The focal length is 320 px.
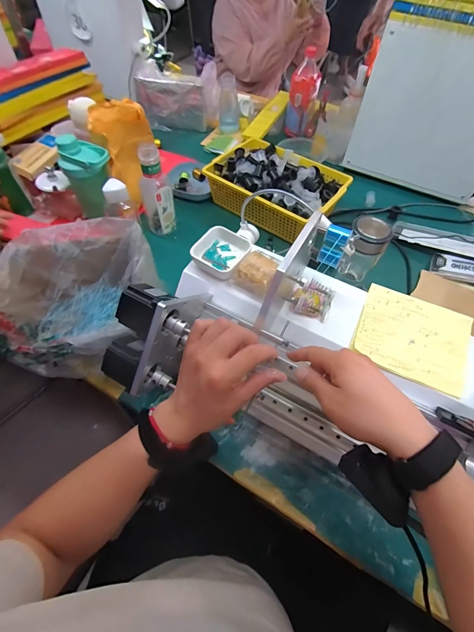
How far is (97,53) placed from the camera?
1.252m

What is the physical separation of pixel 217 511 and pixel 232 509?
3.2 cm

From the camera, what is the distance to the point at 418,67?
74.1 cm

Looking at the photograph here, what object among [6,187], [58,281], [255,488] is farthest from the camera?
[6,187]

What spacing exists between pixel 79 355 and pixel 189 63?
59.74 inches

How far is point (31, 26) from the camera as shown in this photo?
1969 millimetres

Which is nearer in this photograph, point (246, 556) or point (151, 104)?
point (246, 556)

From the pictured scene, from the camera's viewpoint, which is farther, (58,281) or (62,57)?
(62,57)

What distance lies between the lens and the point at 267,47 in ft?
5.120

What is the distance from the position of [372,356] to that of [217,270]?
265 mm

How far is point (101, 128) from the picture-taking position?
0.714m

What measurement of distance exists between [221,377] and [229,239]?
29.1 cm

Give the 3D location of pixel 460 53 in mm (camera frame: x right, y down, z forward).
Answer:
(484, -570, 691)

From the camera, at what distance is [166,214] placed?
76.1 centimetres

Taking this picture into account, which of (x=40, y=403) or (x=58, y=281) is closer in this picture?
(x=58, y=281)

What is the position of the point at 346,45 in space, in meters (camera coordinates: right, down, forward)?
(0.671, -1.655, 1.952)

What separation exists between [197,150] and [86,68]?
437 mm

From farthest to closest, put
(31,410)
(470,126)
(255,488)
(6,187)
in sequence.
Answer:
(31,410) > (6,187) > (470,126) > (255,488)

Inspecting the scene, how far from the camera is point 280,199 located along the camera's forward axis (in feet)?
2.473

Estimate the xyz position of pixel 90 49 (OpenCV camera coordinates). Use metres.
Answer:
(-0.575, -1.045, 1.247)

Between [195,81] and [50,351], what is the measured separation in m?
1.079

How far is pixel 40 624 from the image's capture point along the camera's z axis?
0.789 ft

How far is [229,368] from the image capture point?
33.6 centimetres
